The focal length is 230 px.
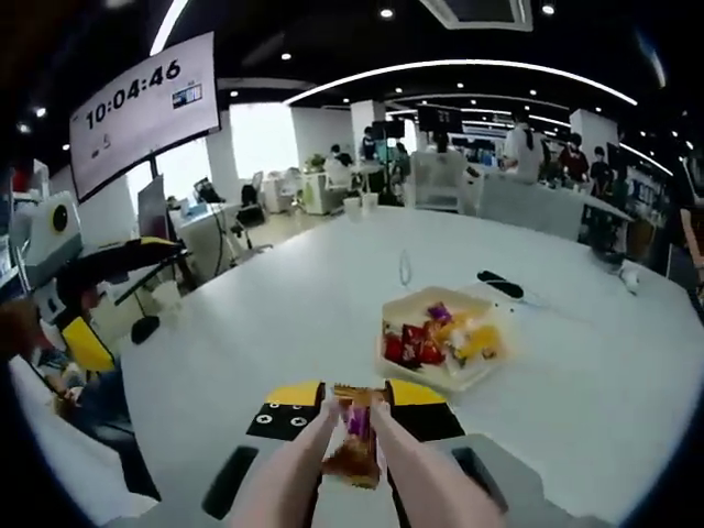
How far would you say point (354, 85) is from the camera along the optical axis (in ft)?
13.934

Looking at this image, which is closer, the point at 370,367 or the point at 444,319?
the point at 370,367

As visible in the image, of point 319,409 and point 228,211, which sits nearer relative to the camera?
point 319,409

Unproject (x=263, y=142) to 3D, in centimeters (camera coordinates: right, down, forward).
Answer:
(-209.8, -294.2, 436.0)

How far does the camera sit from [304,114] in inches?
188.93

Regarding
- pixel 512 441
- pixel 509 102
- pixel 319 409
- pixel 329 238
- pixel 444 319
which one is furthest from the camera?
pixel 509 102

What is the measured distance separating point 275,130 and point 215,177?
6.055ft

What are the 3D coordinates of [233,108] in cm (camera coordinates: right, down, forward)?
(-261.0, -350.0, 351.5)

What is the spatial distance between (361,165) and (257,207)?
2.528 m

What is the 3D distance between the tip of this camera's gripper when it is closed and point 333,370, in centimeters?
21.1

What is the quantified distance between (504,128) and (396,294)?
6.632m

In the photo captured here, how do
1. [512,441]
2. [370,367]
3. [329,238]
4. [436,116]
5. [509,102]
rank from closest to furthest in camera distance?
[512,441]
[370,367]
[329,238]
[436,116]
[509,102]

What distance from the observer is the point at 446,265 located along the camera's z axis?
1.800ft

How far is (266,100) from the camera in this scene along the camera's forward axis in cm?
395.1

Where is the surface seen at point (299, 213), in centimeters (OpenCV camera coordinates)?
(-108.3, -112.3, 426.3)

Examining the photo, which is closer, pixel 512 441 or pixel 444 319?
pixel 512 441

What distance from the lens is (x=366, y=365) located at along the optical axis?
12.54 inches

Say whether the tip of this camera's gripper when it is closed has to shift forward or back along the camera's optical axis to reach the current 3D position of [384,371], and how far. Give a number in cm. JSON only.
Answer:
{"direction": "forward", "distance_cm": 17.9}

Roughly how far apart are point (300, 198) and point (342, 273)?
13.091ft

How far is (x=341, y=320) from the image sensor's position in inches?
16.19

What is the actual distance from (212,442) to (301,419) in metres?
0.277

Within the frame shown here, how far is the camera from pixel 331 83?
3.495 meters

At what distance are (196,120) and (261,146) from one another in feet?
16.098

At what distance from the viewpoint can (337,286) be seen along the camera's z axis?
1.678ft

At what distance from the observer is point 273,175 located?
14.207ft

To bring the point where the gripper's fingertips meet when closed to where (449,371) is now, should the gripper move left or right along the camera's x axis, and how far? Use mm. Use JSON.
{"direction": "right", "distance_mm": 113}

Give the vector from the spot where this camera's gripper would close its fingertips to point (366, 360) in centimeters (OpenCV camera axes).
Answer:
(0.4, 7.5, 20.1)
